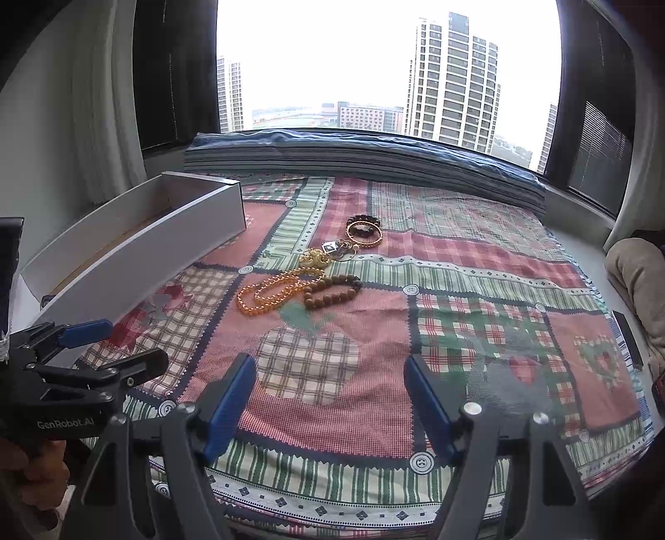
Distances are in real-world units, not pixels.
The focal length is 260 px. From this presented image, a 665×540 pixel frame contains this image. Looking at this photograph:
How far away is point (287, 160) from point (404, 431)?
713 millimetres

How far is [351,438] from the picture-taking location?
203 millimetres

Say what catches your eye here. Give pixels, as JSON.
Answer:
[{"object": "window", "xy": [374, 62]}, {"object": "beige cushion", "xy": [636, 270]}]

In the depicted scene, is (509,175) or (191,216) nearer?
(191,216)

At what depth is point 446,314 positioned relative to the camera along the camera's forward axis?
1.041 ft

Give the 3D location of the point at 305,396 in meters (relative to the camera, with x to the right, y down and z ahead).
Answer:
(-0.022, 0.107, 0.233)

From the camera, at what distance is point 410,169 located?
63.3cm

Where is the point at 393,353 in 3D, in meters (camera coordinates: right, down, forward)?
(0.073, 0.074, 0.273)

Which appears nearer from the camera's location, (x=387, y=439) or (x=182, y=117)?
(x=387, y=439)

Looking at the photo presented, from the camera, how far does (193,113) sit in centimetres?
71.4

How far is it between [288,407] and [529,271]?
1.597ft

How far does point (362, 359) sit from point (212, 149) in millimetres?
784

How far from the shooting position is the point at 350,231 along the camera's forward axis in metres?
0.460

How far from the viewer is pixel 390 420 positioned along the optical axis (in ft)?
0.711

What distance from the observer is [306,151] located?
65.5cm

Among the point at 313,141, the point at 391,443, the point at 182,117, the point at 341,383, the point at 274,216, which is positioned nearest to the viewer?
the point at 391,443

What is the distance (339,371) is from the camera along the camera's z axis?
257mm

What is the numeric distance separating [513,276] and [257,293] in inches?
17.24
